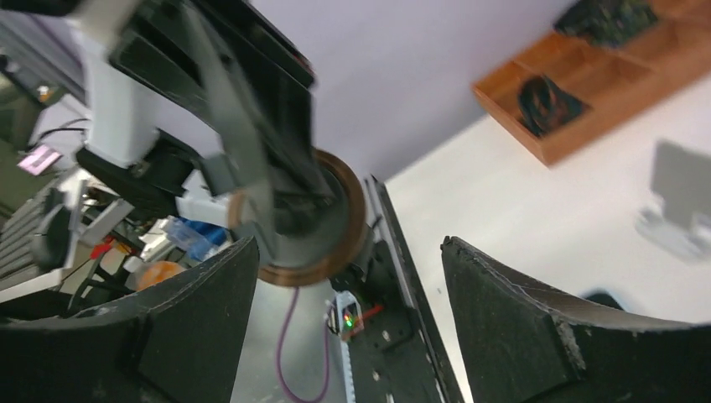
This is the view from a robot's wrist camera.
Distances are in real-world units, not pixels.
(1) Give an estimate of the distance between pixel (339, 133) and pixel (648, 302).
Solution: 0.562m
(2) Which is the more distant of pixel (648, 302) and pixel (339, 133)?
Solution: pixel (339, 133)
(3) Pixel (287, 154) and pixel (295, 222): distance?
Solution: 0.045m
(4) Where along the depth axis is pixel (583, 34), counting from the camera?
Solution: 0.593m
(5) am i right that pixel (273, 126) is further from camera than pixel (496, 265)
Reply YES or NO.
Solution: YES
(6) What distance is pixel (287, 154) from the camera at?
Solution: 0.201m
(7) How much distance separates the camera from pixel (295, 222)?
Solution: 0.222m
